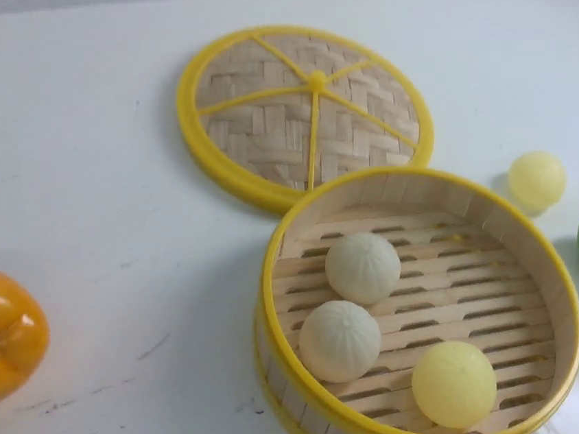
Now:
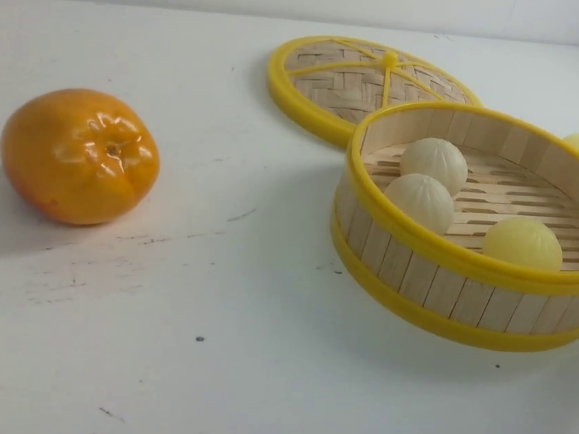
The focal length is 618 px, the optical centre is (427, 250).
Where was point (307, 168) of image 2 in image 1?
[227, 253]
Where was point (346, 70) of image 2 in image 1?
[266, 102]
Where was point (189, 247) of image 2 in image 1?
[94, 408]
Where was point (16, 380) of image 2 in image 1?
out of view
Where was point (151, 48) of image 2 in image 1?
[40, 86]
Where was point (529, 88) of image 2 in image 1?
[490, 60]
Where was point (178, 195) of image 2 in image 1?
[79, 329]
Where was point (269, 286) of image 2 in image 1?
out of view
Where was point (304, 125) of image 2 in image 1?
[224, 186]
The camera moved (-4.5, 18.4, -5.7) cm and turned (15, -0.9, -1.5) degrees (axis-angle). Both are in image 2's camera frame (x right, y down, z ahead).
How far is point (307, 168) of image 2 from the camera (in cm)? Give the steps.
Same point in image 1: (227, 253)
Lens distortion: small
With the camera's turn undone = (227, 253) rotated by (-15, 0.9, 1.5) degrees = (229, 413)
Shift in y = 413 - 168 = 245 px
Pixels from centre = 413 - 250 = 163 px
Depth = (focal length * move down - pixels from centre * move ahead) / shift = (618 * 18.4 - 163 * (-5.7)) / 245 = (11371.2 - (-929.1)) / 245 = 12300.3 / 245 = 50.2 cm
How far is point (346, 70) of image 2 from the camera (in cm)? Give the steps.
Same point in image 1: (266, 102)
Lens distortion: small
With the camera's turn undone = (266, 102) rotated by (-15, 0.9, 1.5) degrees = (282, 263)
Shift in y = 263 - 70 = 193 px
Pixels from centre = 263 - 250 = 13 px
Depth = (focal length * move down - pixels from centre * move ahead) / shift = (618 * 18.4 - 13 * (-5.7)) / 193 = (11371.2 - (-74.1)) / 193 = 11445.3 / 193 = 59.3 cm
